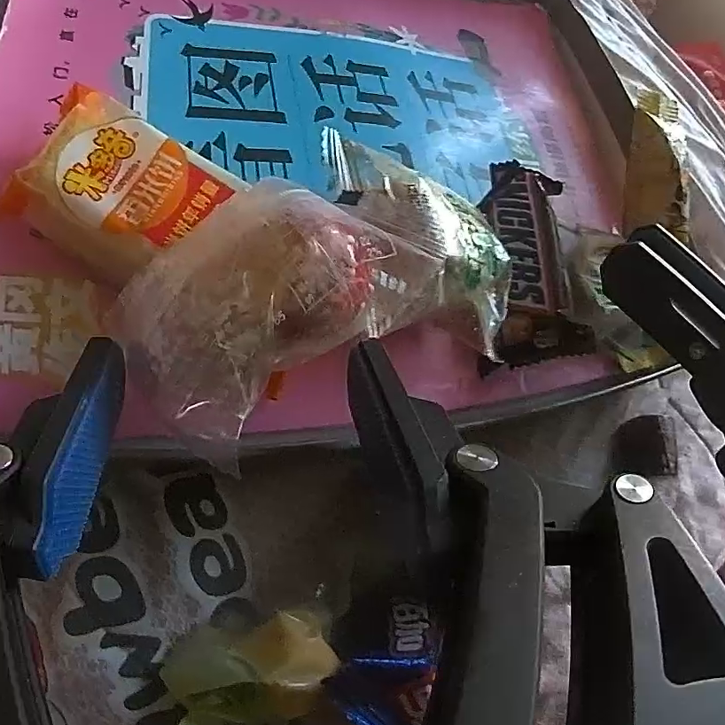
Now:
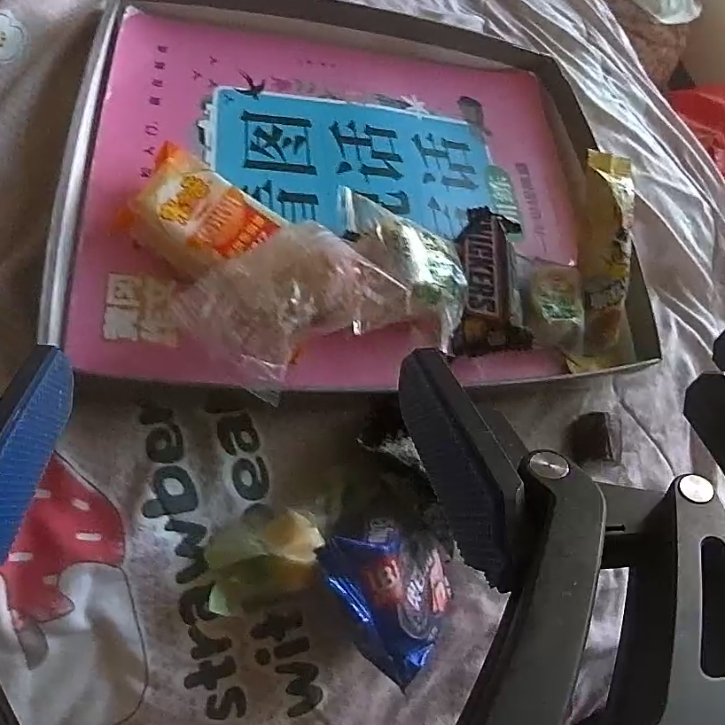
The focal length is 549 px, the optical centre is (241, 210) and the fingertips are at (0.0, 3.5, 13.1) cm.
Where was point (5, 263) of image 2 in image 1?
out of view
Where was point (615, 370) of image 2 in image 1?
[669, 361]
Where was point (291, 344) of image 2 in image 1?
[263, 363]
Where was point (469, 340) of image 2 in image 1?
[509, 343]
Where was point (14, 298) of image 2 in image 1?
out of view
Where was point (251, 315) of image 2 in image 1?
[202, 324]
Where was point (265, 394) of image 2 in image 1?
[224, 440]
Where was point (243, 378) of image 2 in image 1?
[193, 418]
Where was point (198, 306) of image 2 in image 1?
[124, 316]
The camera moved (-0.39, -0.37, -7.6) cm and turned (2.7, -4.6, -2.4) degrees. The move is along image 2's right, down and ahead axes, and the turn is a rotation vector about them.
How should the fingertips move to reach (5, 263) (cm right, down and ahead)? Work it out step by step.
Same point in image 1: out of view, so can't triangulate
Depth ≈ 21.1 cm
Right of the camera ≈ -9.7 cm
Down from the camera ≈ 2.2 cm
From the fingertips = (right, down, depth) − fingertips = (-9.7, 2.2, 21.1) − (0.0, 3.5, 13.1) = (-9.7, -1.3, 8.0) cm
Would the fingertips close on that exact spot? no
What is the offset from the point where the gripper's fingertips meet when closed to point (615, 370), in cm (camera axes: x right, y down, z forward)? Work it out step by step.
Same point in image 1: (669, 361)
Lens distortion: too large to triangulate
Depth ≈ 21.2 cm
Right of the camera ≈ 18.1 cm
Down from the camera ≈ 7.7 cm
From the fingertips = (right, down, depth) − fingertips = (18.1, 7.7, 21.2) − (0.0, 3.5, 13.1) = (18.1, 4.2, 8.1) cm
Would the fingertips close on that exact spot? no
